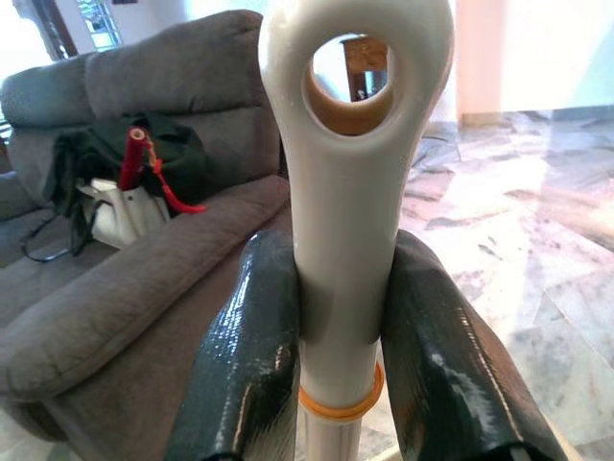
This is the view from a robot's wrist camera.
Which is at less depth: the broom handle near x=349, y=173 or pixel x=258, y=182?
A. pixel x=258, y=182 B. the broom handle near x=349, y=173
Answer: B. the broom handle near x=349, y=173
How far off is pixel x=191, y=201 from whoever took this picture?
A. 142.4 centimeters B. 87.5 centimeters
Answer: B. 87.5 centimeters
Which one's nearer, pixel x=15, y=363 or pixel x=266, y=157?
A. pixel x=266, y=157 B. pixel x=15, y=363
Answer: B. pixel x=15, y=363
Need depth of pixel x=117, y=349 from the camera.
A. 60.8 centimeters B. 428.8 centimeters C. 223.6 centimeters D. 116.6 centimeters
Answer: A. 60.8 centimeters
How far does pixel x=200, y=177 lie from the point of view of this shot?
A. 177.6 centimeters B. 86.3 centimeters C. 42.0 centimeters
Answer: B. 86.3 centimeters
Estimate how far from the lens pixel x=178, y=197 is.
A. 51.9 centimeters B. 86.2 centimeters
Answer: B. 86.2 centimeters
